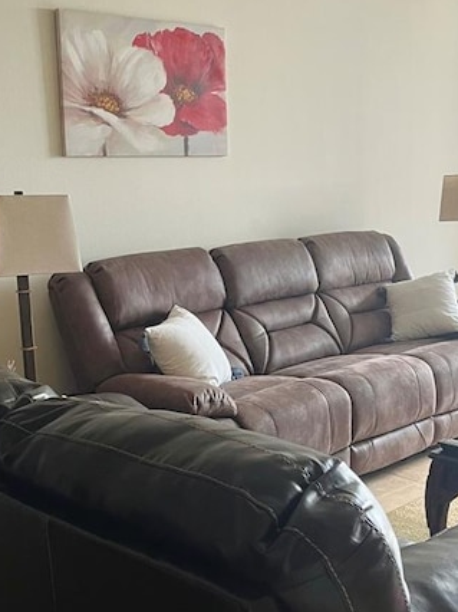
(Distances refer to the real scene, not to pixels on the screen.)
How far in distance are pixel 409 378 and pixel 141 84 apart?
5.90 feet

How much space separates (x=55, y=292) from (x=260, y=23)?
1.88 meters

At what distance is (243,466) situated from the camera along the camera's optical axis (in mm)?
1399

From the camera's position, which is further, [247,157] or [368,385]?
[247,157]

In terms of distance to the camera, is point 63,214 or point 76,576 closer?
point 76,576

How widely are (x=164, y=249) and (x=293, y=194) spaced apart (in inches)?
35.7

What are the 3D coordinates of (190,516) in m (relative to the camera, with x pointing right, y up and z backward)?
(-0.06, -0.31, -1.40)

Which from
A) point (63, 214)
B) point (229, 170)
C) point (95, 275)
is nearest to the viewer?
point (63, 214)

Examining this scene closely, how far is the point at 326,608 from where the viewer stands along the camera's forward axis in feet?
4.28

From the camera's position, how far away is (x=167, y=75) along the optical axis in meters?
4.34

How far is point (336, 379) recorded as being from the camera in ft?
12.6

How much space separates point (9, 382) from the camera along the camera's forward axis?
6.39ft

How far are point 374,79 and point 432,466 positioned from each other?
10.0 feet

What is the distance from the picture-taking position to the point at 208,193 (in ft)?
15.1

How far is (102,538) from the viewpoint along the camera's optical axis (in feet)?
4.97

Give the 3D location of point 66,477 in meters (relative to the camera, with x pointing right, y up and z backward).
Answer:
(-0.28, -0.29, -1.62)

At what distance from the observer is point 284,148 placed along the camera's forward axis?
16.1 feet

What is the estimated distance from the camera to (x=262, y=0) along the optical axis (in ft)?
15.5

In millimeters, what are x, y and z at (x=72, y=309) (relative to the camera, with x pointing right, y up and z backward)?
(-619, -13, -3764)

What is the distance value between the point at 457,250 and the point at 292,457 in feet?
16.2

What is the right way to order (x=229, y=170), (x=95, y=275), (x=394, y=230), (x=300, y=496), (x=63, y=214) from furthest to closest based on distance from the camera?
(x=394, y=230) > (x=229, y=170) > (x=95, y=275) > (x=63, y=214) > (x=300, y=496)

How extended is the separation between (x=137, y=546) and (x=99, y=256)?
2.85 metres

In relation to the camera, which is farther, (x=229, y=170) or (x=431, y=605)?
(x=229, y=170)
